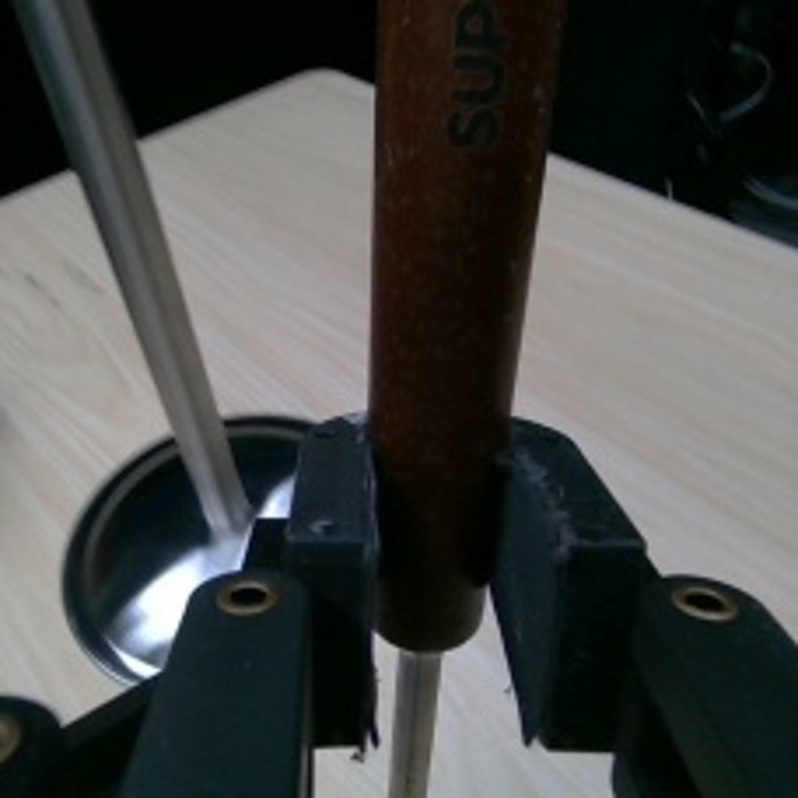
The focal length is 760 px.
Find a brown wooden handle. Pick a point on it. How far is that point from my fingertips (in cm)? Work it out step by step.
Where the fingertips would meet: at (415, 463), depth: about 11.2 cm
Brown wooden handle: at (467, 50), depth: about 6.8 cm
Forward = object depth - fingertip depth = 6.8 - 11.2 = -4.4 cm
Right of the fingertips: about 0.1 cm
Down from the fingertips: about -3.9 cm
Total distance = sqrt(forward^2 + right^2 + down^2) = sqrt((-4.4)^2 + 0.1^2 + (-3.9)^2) = 5.9 cm
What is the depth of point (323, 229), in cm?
49.7
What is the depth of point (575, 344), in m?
0.399
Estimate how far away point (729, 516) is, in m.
0.319
